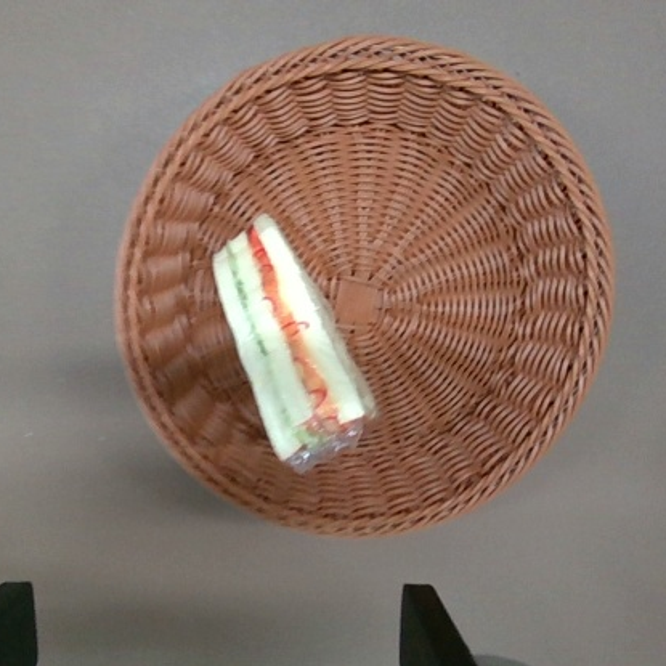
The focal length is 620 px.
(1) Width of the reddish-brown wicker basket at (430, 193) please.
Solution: Somewhere near 28.7cm.
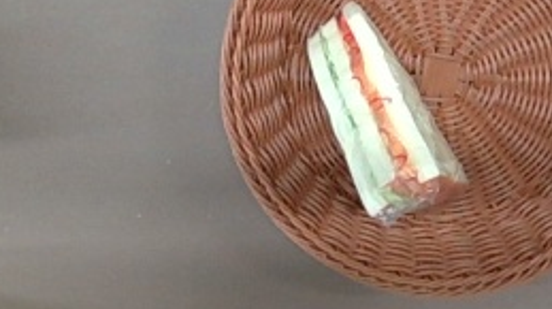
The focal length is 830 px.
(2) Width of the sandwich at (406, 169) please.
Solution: Somewhere near 5.7cm.
